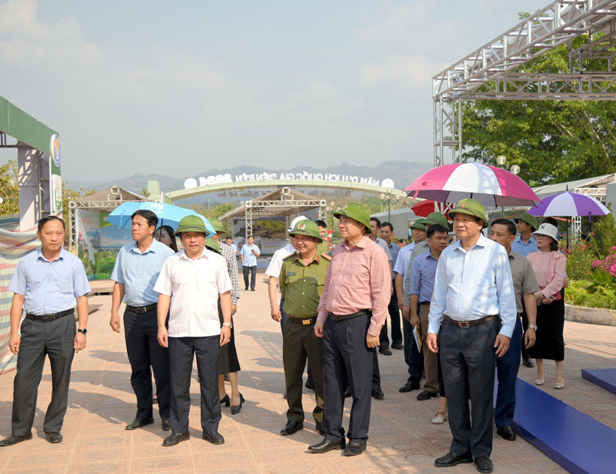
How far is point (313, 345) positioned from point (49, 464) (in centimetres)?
222

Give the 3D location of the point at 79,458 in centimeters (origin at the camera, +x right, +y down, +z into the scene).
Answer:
(-176, 171, 466)

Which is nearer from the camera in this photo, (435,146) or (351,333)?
(351,333)

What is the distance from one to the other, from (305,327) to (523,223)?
345 cm

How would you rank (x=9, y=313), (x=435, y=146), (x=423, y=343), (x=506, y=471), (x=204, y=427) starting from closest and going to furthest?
(x=506, y=471)
(x=204, y=427)
(x=423, y=343)
(x=9, y=313)
(x=435, y=146)

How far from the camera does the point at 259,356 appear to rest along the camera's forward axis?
345 inches

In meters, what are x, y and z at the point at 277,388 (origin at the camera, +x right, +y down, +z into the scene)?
(-0.34, 1.72, 6.87)

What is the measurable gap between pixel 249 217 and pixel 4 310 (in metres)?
21.8

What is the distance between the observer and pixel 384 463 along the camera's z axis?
4477 mm

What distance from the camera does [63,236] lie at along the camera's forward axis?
5.15 m

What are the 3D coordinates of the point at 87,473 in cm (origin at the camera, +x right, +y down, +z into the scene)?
(-159, 170, 436)

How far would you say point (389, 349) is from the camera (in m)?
8.95

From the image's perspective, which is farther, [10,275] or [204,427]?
[10,275]

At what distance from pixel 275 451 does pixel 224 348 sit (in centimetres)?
138

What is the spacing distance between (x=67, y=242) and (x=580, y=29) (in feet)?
90.4

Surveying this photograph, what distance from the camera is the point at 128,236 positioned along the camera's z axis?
24938 mm

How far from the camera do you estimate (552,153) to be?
28.9 meters

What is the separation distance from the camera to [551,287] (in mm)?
6539

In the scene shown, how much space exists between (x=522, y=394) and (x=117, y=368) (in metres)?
5.15

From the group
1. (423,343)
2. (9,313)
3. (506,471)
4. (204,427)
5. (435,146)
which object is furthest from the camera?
(435,146)

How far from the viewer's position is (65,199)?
38.8 m

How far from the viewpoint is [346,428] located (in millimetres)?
5445

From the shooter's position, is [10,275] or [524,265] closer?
[524,265]
